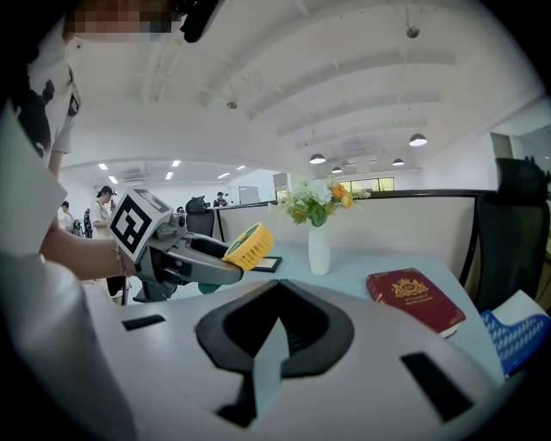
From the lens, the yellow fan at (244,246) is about 157 mm away.
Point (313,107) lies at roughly 2928 mm from the camera.
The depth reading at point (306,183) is 333 mm.
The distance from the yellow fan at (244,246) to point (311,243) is 308 mm.
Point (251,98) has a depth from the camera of 2551 mm.
